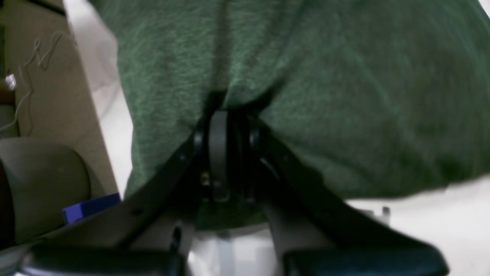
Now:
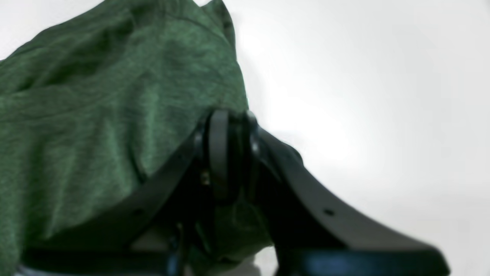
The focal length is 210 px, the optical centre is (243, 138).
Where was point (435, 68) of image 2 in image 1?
out of view
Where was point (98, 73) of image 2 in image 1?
out of view
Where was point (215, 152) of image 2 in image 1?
moved
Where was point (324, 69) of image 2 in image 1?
out of view
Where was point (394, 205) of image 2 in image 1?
out of view
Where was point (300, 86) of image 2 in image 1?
out of view
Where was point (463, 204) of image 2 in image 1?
out of view
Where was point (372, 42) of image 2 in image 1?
out of view
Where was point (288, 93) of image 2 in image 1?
out of view
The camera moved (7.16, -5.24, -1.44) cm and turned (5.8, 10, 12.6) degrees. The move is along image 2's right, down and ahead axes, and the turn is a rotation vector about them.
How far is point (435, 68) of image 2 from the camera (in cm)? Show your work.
Same point in image 1: out of view, so can't triangulate
Estimated depth ~ 13.4 cm
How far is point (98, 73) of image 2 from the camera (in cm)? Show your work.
Same point in image 1: out of view, so can't triangulate
Estimated depth ~ 14.1 cm
